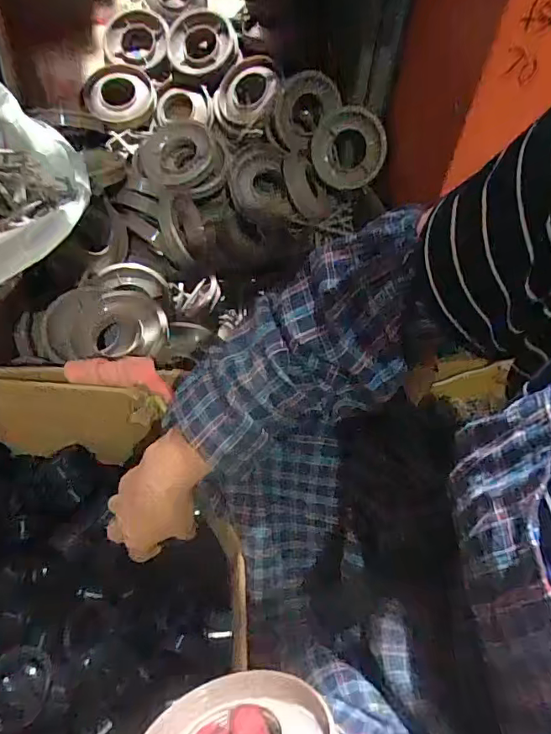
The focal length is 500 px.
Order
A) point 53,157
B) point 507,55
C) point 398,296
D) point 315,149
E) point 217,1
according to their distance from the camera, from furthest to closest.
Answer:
point 217,1, point 315,149, point 53,157, point 507,55, point 398,296

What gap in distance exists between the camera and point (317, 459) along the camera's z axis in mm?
445

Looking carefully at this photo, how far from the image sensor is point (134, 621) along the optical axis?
525 millimetres

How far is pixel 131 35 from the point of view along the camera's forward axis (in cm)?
98.5

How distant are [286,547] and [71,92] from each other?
1.064 m

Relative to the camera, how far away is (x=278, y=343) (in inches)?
14.49

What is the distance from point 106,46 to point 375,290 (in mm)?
966

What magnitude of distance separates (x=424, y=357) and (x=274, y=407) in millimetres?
122

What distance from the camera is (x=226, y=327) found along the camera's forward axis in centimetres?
83.5

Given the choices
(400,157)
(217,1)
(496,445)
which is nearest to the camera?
(496,445)

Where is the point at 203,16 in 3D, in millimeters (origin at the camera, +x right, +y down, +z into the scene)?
(-138, -674, 953)

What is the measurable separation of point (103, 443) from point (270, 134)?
646mm

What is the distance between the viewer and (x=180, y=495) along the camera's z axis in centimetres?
43.3

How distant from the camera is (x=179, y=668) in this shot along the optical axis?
1.580 ft

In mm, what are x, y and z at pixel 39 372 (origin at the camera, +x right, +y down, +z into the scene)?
(-273, 6, 572)

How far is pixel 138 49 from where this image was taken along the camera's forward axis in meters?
1.000

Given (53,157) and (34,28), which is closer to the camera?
(53,157)

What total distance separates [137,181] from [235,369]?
547mm

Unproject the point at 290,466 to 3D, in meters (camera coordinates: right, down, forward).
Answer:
(0.013, 0.091, 0.452)

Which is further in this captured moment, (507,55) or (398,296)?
(507,55)

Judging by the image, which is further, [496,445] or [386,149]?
[386,149]

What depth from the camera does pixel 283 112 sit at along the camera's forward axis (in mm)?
905

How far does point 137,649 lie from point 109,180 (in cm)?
62.8
